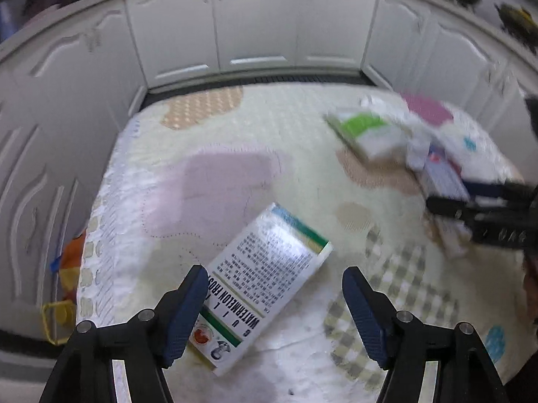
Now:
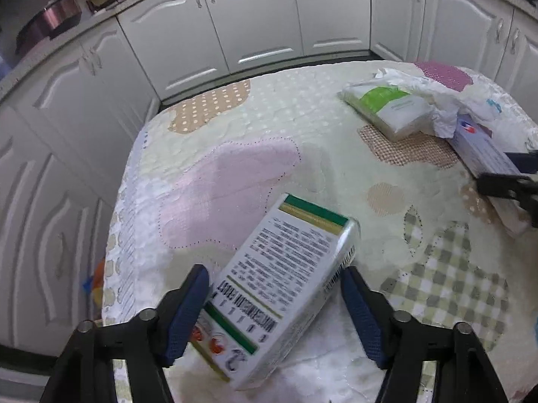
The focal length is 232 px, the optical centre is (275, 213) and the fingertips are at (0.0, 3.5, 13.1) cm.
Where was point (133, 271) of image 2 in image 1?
[113, 255]
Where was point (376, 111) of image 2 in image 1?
[355, 137]
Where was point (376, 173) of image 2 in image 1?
[347, 192]
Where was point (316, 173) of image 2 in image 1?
[294, 185]
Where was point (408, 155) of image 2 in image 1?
[378, 180]
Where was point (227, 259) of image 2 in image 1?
[210, 254]
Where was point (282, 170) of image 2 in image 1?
[263, 179]
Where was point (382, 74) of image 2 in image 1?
[367, 102]
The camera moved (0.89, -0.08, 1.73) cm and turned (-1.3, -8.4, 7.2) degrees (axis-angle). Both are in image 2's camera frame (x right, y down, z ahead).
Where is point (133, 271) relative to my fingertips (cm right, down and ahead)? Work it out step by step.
Same point in image 1: (113, 255)
Lens distortion: too large to triangulate
Estimated depth ≈ 15.6 cm
Right of the camera ≈ -11.3 cm
Down from the camera ≈ 4.6 cm
Offset = (right, down, depth) - fingertips = (-11.3, 4.6, 15.6) - (0.0, 3.5, 13.1) = (-11.3, 1.1, 2.5) cm
Between the fingers? no
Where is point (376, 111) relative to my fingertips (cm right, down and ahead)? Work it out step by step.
Same point in image 1: (355, 137)
Lens distortion: too large to triangulate
Estimated depth ≈ 17.2 cm
Right of the camera ≈ 8.7 cm
Down from the camera ≈ -8.8 cm
Offset = (right, down, depth) - fingertips = (8.7, -8.8, 17.2) - (0.0, 3.5, 13.1) = (8.7, -12.3, 4.1) cm
Between the fingers? no
